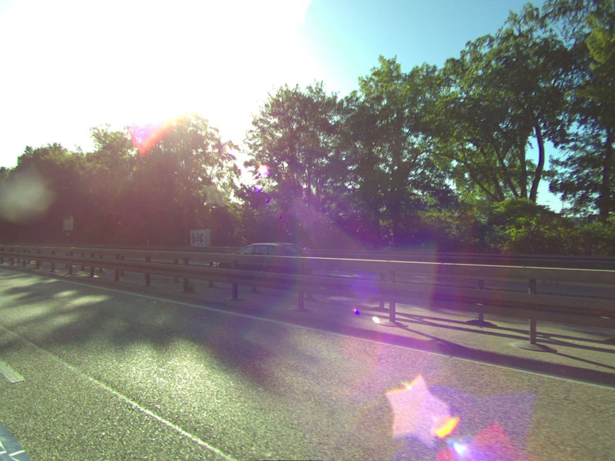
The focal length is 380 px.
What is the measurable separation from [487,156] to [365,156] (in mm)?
10113

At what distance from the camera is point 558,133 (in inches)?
907

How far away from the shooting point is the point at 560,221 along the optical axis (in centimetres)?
1946

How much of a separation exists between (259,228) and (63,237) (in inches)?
1523

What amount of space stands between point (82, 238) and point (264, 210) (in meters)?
31.4

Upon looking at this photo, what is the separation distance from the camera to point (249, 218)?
35.6 m

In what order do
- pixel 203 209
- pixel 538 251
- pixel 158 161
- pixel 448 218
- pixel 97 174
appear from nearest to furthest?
pixel 538 251
pixel 448 218
pixel 158 161
pixel 203 209
pixel 97 174

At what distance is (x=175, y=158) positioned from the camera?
111 ft

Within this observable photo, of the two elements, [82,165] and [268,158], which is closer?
[268,158]

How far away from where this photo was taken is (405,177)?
22.3 metres

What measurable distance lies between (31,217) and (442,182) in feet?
179

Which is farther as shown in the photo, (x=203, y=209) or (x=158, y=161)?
(x=203, y=209)

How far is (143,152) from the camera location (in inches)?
1324

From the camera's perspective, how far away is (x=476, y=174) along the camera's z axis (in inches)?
1090

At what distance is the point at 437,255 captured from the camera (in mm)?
19731

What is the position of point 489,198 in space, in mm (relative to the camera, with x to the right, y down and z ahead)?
(13076, -2267, 28226)

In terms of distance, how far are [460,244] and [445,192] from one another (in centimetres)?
295

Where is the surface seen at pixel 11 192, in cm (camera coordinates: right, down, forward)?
(-4289, -538, 5368)

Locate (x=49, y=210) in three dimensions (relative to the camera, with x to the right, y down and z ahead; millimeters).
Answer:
(-33401, -2565, 48221)

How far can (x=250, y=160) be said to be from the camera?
29624mm

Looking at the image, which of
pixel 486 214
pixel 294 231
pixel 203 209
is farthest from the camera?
pixel 203 209

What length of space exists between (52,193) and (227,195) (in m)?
25.8
